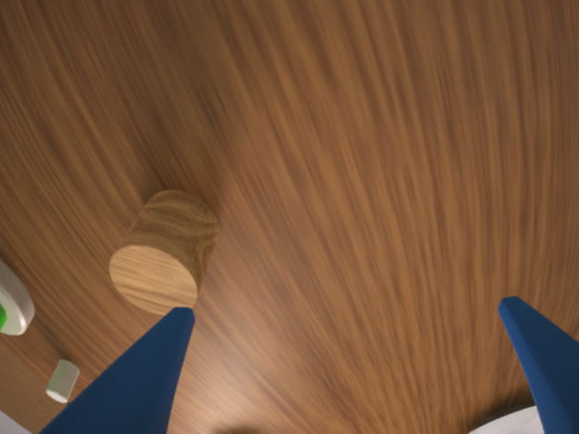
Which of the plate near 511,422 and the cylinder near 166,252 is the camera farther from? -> Probably the plate.
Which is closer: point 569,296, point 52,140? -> I'd say point 52,140.
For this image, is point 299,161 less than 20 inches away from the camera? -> Yes.
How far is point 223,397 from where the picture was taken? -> About 11.9 inches from the camera.
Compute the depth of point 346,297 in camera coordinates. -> Maybe 8.6 inches.
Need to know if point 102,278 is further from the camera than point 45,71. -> Yes.
